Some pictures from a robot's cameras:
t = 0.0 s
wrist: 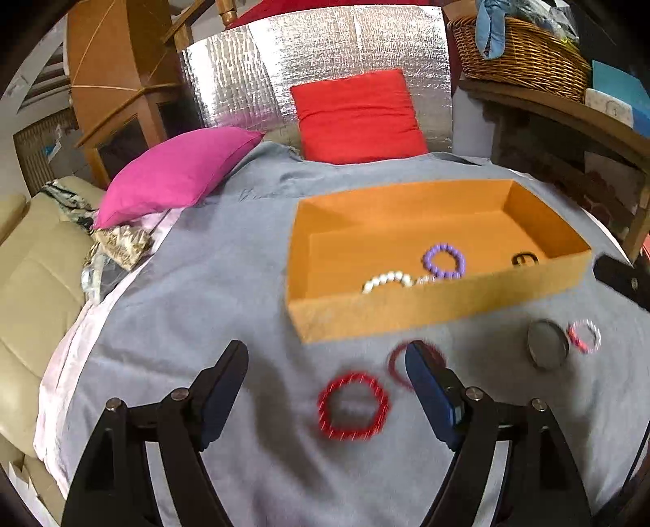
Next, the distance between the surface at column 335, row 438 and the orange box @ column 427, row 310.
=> 136 millimeters
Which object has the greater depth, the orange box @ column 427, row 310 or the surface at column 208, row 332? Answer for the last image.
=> The surface at column 208, row 332
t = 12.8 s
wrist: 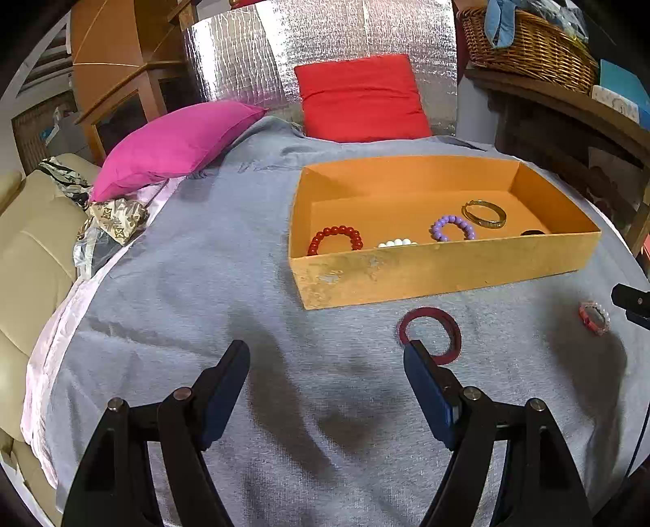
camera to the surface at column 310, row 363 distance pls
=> 189 millimeters
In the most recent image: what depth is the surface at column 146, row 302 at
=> 264 millimeters
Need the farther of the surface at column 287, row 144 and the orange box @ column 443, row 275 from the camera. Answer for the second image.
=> The surface at column 287, row 144
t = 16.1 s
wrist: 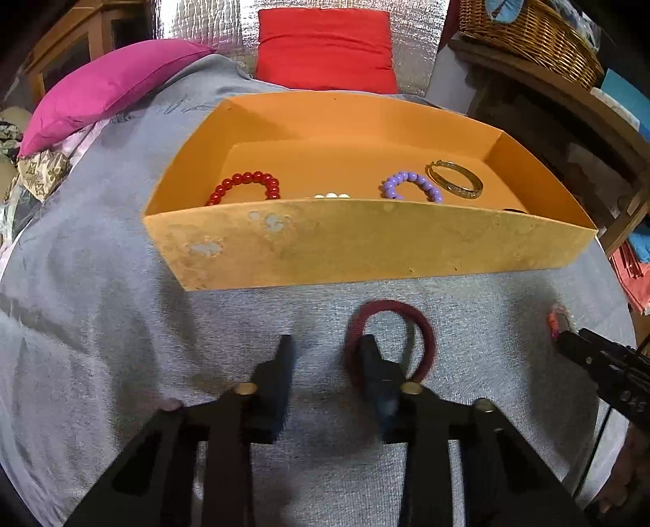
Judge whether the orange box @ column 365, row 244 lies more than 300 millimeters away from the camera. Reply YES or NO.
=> NO
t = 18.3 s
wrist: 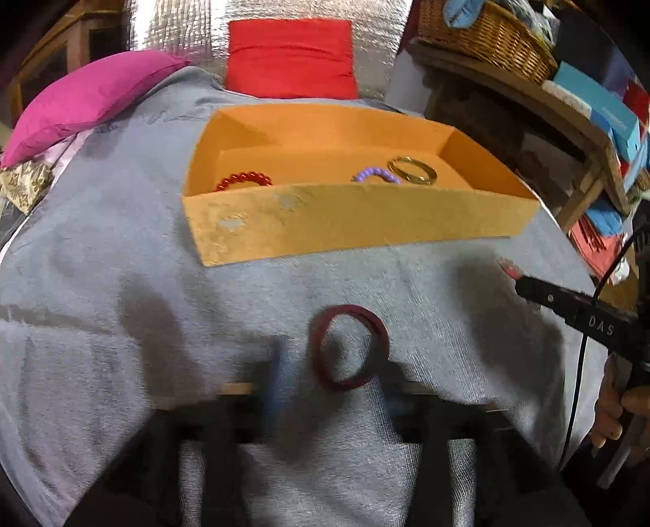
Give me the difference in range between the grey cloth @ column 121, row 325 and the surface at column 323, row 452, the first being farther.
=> 20 millimeters
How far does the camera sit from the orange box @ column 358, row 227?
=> 175 millimeters
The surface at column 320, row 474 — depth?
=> 102 millimeters
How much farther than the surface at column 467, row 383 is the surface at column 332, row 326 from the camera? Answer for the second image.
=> 60 millimeters
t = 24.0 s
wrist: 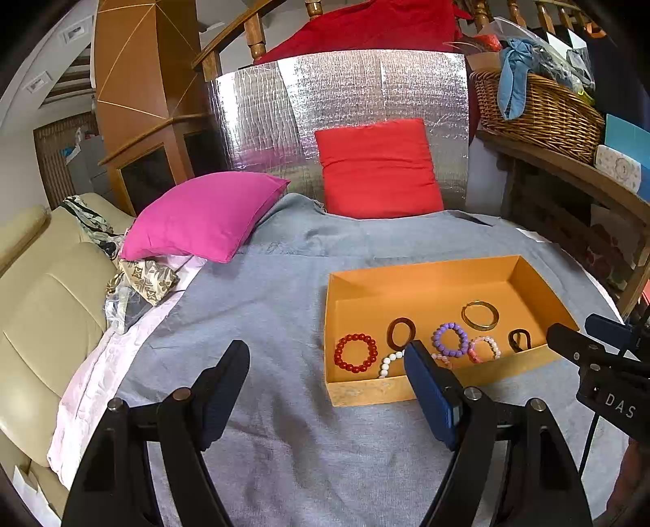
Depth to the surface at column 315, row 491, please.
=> 193 millimeters
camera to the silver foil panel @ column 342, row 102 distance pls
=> 743 millimeters
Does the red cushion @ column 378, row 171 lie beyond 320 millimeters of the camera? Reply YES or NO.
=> YES
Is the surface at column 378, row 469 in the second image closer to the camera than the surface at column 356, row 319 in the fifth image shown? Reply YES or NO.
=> YES
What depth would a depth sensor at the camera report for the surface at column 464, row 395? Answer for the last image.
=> 70 millimeters
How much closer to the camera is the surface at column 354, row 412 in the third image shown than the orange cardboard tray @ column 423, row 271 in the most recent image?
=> 280 millimeters
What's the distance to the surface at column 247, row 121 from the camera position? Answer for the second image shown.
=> 499 millimeters
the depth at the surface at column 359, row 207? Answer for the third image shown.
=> 100 millimeters
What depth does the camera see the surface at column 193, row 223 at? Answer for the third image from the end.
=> 94 millimeters
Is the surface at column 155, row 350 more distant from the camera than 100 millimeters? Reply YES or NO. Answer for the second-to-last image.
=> YES
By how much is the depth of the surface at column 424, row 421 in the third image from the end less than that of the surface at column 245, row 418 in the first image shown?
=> 131 millimeters
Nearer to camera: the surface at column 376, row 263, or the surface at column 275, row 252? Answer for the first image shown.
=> The surface at column 376, row 263
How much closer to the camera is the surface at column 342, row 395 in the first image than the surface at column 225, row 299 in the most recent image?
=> 285 millimeters
